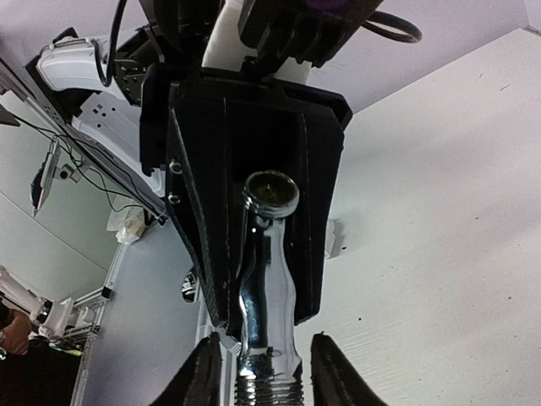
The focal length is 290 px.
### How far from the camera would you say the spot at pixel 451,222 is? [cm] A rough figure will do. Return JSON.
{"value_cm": 29}

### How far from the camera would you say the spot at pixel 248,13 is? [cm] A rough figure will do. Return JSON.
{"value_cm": 8}

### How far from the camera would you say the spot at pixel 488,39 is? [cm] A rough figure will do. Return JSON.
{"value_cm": 42}

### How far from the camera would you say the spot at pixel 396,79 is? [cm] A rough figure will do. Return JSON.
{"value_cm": 51}

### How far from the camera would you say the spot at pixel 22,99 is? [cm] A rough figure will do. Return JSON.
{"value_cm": 52}

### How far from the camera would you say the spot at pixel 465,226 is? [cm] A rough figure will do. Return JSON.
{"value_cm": 28}

